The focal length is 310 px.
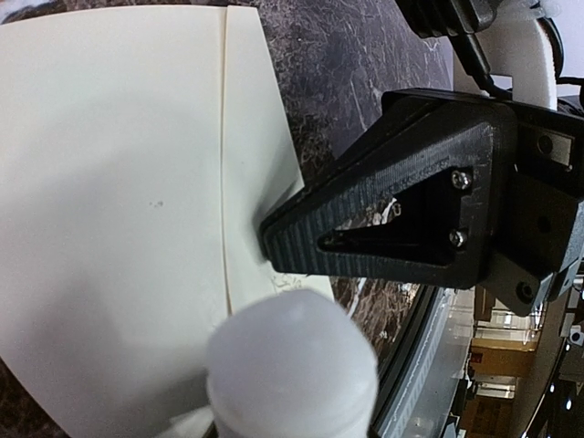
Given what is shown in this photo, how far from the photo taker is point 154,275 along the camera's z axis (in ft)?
0.231

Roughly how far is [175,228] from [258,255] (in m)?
0.031

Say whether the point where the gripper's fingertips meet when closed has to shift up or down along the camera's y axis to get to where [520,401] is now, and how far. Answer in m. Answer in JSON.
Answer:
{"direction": "down", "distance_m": 3.182}

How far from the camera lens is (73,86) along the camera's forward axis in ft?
0.177

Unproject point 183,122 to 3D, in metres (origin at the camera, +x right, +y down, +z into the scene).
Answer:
(-0.026, -0.026, 0.077)

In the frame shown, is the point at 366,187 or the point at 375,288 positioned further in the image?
the point at 375,288

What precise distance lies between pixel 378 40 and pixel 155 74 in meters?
0.192

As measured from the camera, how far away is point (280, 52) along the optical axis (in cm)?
11.2

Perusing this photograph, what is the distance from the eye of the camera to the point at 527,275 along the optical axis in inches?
3.12

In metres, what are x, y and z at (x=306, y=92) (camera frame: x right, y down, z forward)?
(0.009, -0.054, 0.125)

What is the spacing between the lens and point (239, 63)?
0.092 meters

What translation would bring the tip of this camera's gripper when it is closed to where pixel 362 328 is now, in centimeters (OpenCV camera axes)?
(4.1, 0.6, 7.2)

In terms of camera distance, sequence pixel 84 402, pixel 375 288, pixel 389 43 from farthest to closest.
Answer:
1. pixel 389 43
2. pixel 375 288
3. pixel 84 402

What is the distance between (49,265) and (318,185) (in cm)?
7.5

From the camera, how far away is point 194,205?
8.0cm

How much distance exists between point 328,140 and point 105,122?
0.321 ft

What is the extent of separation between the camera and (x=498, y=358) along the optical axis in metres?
4.402

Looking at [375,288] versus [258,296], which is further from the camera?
[375,288]

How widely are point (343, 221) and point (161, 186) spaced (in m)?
0.051

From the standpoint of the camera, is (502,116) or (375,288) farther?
(375,288)

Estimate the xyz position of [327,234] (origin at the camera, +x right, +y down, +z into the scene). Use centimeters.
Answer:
(1.4, 0.5, 10.2)

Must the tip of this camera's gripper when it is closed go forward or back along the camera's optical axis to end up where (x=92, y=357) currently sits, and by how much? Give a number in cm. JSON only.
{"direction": "back", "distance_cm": 3.6}

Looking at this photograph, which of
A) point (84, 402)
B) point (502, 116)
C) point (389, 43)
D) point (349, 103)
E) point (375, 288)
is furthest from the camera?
point (389, 43)

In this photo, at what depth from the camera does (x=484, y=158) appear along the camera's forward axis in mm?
80

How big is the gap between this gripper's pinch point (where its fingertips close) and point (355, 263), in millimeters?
45

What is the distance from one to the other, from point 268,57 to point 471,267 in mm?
105

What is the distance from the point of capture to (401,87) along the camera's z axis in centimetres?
23.4
